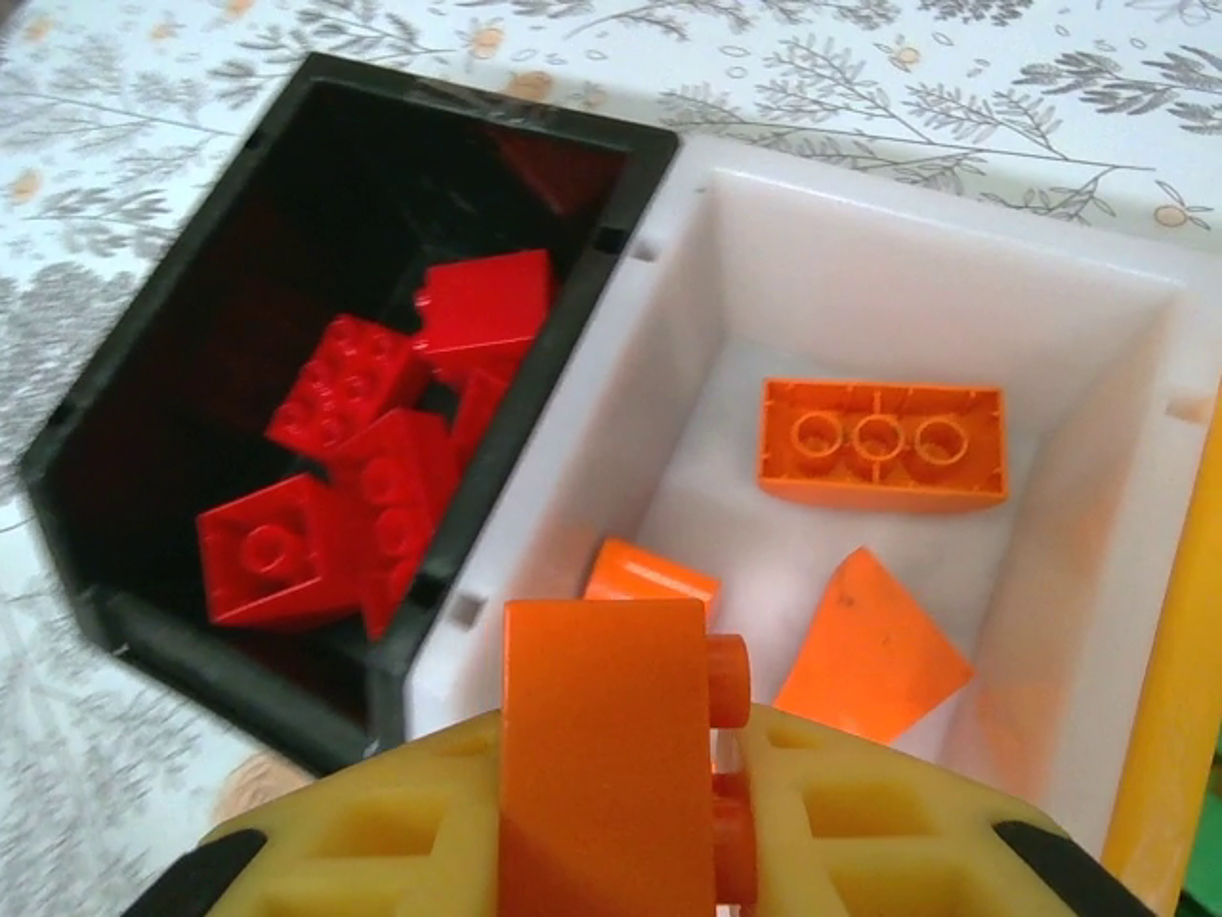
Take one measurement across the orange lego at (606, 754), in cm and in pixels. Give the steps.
Physical size ≈ 2.0 cm
Opposite edges: (501, 754), (709, 754)
Apparent size = 709 - 501 = 208 px
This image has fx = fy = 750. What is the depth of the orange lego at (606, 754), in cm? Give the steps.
Depth = focal length × physical size / apparent size = 750 × 2.0 / 208 = 7.2 cm
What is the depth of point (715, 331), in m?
0.224
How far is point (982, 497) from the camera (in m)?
0.190
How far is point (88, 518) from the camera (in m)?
0.194
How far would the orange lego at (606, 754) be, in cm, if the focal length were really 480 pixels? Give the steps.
Depth = focal length × physical size / apparent size = 480 × 2.0 / 208 = 4.6 cm
